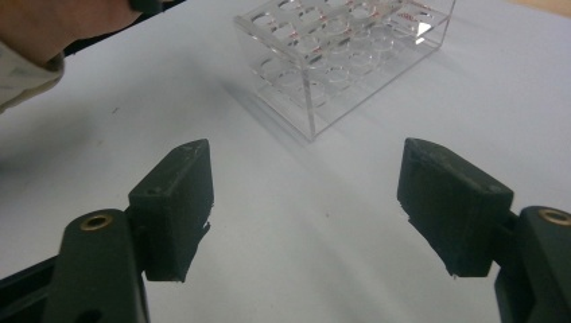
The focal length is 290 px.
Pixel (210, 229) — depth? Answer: 0.20 m
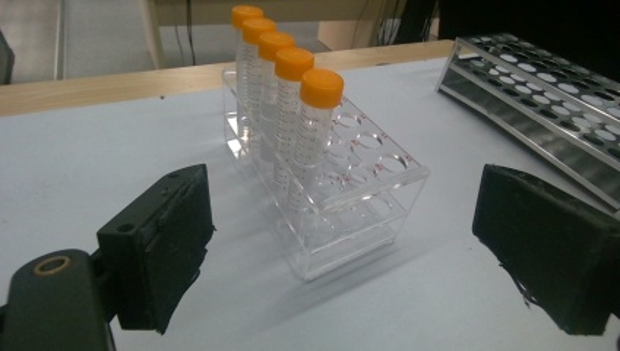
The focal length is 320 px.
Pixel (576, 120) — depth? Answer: 0.33 m
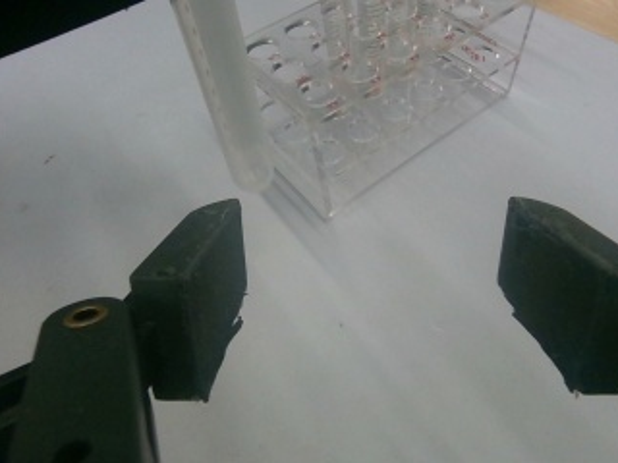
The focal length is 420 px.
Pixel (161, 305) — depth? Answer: 0.07 m
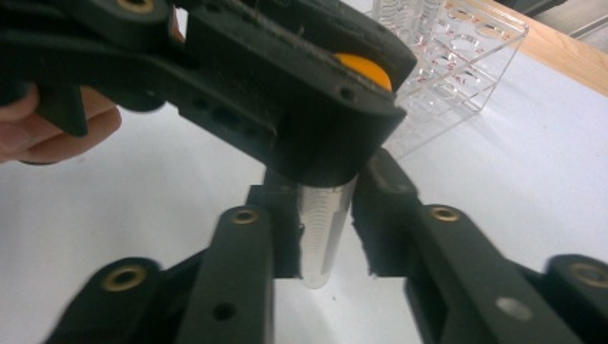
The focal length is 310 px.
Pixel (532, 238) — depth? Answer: 0.19 m
